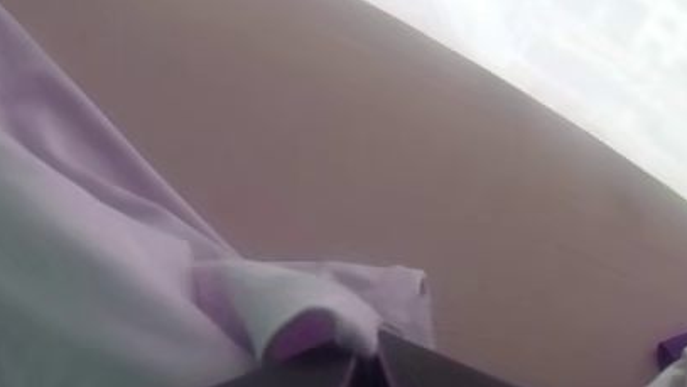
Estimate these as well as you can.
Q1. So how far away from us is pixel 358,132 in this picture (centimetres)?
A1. The depth is 36.5 cm.

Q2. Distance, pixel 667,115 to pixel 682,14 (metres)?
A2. Straight line: 0.111 m.

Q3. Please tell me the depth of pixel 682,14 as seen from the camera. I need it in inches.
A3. Looks like 17.4 in.

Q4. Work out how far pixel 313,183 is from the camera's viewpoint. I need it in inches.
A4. It's about 13.4 in away.

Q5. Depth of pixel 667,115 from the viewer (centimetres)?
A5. The depth is 51.0 cm.

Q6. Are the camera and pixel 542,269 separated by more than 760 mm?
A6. nope

